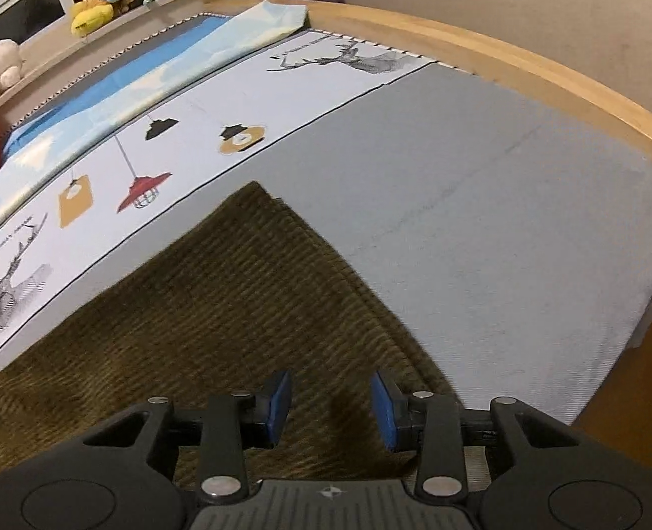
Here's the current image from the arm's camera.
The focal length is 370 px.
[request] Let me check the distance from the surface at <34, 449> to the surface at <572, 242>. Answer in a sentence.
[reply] distance from the surface at <34, 449> to the surface at <572, 242> is roughly 18.5 inches
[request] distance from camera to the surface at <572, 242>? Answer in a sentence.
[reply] The range from the camera to the surface at <572, 242> is 9.9 inches.
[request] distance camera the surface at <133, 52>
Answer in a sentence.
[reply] From the look of it, the surface at <133, 52> is 38.3 inches from the camera.
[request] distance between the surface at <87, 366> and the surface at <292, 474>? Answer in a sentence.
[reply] Measured point to point, the surface at <87, 366> and the surface at <292, 474> are 7.3 inches apart.
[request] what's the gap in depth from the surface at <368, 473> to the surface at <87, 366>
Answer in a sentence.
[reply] Along the optical axis, the surface at <87, 366> lies beyond the surface at <368, 473> by 2.9 inches.
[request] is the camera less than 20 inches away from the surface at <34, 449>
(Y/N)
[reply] Y
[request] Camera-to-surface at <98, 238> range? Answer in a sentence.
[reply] From the lens, the surface at <98, 238> is about 14.4 inches away.
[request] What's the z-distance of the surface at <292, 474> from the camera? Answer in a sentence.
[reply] From where the picture was taken, the surface at <292, 474> is about 7.0 inches away.
